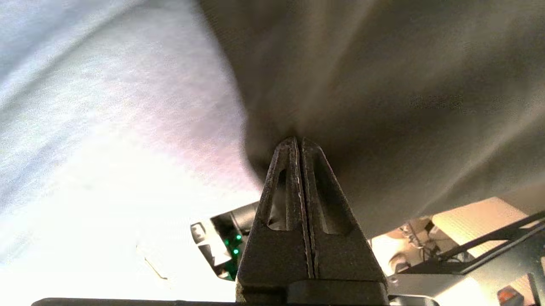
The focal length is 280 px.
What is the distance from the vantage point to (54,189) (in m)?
0.167

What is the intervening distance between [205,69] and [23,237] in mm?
159

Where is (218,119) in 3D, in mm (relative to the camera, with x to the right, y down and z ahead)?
(-34, -23, 170)

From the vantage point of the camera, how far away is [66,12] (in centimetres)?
12.2

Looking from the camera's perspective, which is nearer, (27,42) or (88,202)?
(27,42)

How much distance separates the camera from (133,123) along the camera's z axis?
15.9 centimetres

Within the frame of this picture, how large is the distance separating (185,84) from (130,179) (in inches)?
2.89

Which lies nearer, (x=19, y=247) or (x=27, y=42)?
(x=27, y=42)

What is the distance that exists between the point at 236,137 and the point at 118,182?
81mm

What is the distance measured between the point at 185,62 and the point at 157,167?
71 millimetres

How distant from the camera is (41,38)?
12.5 centimetres

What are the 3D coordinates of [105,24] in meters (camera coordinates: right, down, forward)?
(-0.079, -0.062, 0.129)

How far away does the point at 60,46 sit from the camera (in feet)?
0.426

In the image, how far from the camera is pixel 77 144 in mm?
158

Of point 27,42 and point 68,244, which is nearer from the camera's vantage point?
point 27,42

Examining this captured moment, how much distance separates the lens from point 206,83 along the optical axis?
155 millimetres

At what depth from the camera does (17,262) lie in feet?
0.598

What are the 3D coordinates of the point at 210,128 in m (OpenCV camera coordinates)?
(-0.039, -0.018, 0.173)

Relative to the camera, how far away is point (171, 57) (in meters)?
0.145

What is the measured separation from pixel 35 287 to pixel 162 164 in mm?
133

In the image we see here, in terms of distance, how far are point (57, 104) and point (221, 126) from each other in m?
0.087
